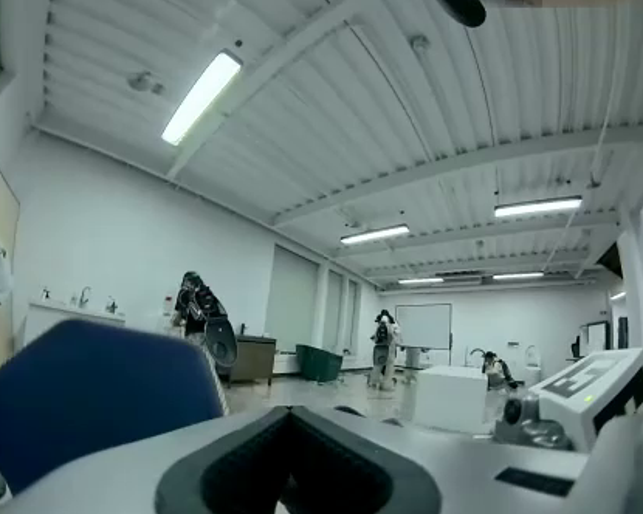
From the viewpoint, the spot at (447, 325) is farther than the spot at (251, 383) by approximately 124cm.
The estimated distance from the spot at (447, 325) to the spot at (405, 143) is 361cm.
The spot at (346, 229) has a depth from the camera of 452cm.
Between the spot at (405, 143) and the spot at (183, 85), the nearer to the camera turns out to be the spot at (183, 85).
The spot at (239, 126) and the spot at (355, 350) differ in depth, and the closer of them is the spot at (239, 126).
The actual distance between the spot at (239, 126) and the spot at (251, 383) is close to 351cm.
